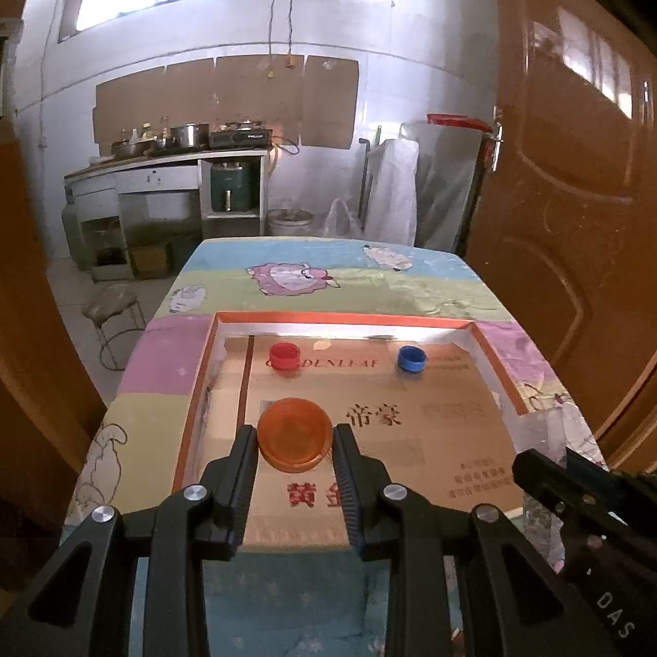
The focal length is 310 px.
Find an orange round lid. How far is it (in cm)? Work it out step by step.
Pixel: (295, 441)
Edge pixels: (294, 397), (294, 473)
Size in the image = 473 - 397 = 76 px
Real size ~ 3.0 cm
Distance from the camera = focal length * real size / size in the image = 310 * 3.0 / 76 = 12.2 cm
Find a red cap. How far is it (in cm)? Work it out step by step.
Pixel: (283, 355)
Edge pixels: (268, 355), (299, 357)
Size in the image = sqrt((299 - 268)**2 + (357 - 355)**2) = 31 px
Real size ~ 3.0 cm
Distance from the camera = focal length * real size / size in the image = 310 * 3.0 / 31 = 30.0 cm
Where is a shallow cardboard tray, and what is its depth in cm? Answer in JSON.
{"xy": [500, 400], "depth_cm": 26.9}
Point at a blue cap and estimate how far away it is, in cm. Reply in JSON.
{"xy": [411, 358], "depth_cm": 30.1}
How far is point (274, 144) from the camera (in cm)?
162.4
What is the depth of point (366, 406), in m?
0.27
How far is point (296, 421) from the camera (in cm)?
12.0
